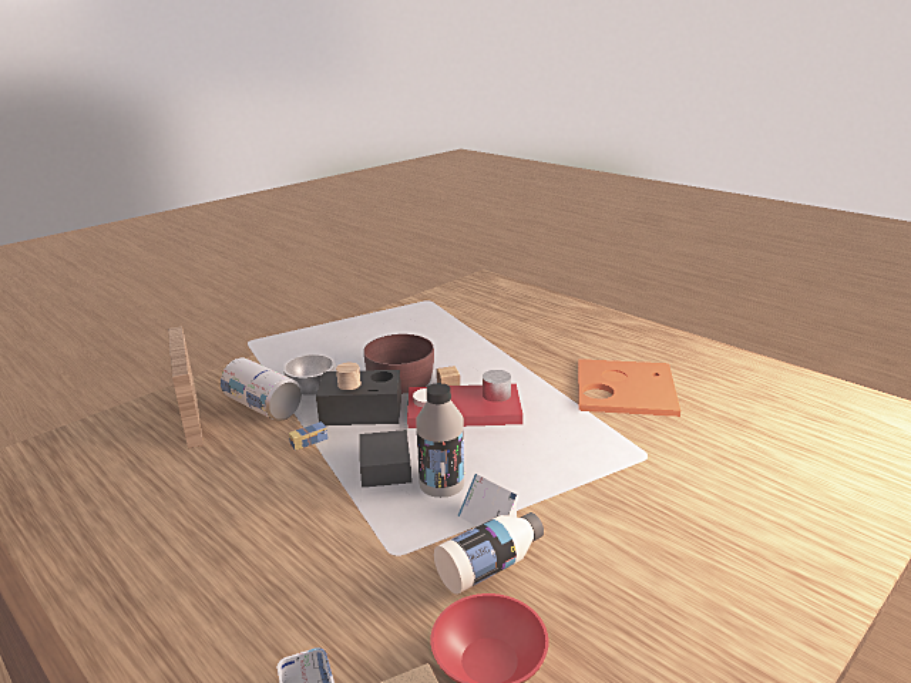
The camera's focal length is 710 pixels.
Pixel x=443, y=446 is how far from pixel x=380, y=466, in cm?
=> Around 9.7 cm
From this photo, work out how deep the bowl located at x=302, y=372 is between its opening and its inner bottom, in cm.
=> Around 3.6 cm
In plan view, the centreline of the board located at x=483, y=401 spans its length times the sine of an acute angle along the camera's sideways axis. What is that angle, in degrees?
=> Around 89°
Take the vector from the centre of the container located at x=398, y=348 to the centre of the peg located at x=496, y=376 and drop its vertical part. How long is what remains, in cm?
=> Around 17.9 cm
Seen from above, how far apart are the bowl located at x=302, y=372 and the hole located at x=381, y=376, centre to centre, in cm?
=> Around 13.7 cm
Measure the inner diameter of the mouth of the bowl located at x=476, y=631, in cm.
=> Around 10.3 cm
